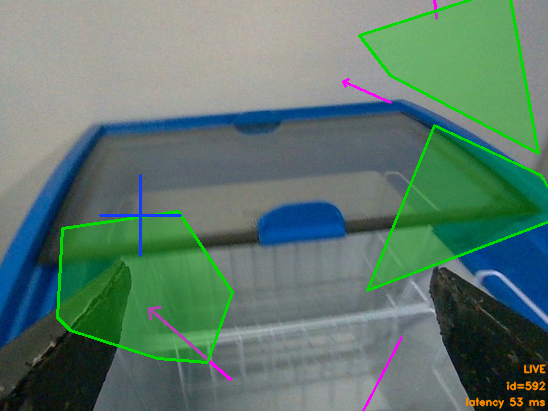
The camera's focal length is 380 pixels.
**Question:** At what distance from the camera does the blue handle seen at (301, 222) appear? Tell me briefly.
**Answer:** Along the camera's viewing axis, the blue handle seen at (301, 222) is 337 mm out.

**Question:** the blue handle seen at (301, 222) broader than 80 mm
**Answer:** nope

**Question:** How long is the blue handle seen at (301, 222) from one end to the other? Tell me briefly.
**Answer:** In real life, the blue handle seen at (301, 222) is about 77 mm long.

